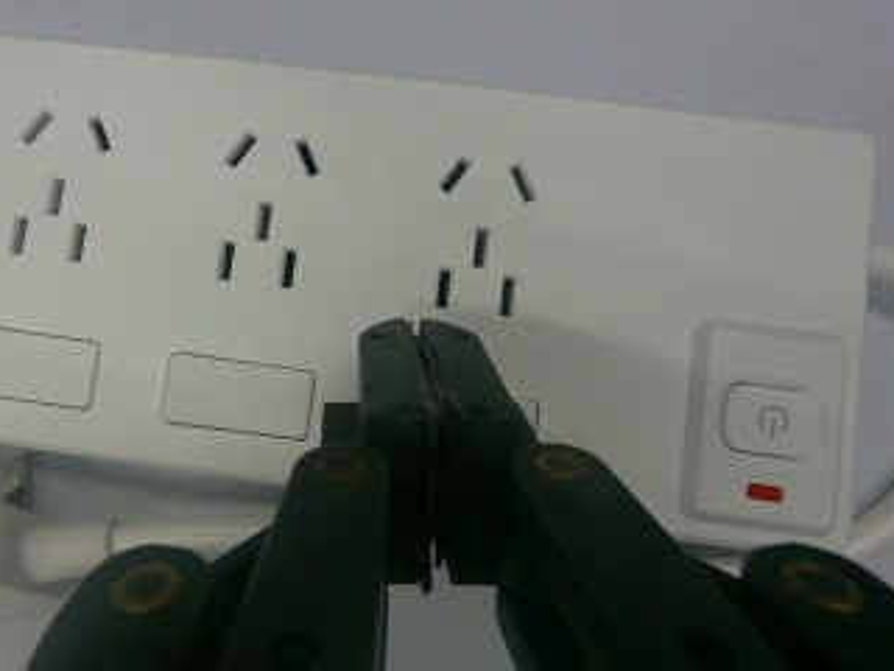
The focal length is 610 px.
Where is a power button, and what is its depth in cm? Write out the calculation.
Pixel: (769, 412)
Opposite edges: (725, 415), (819, 427)
Span in the image = sqrt((819 - 725)^2 + (427 - 415)^2) = 95 px
Actual span ≈ 1.8 cm
Depth = focal length * actual span / span in the image = 610 * 1.8 / 95 = 11.6 cm
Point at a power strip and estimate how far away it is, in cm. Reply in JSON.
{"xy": [132, 230], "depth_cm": 12.5}
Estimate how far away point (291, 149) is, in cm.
12.5
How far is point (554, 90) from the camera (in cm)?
14.9
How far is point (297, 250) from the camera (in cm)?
12.3
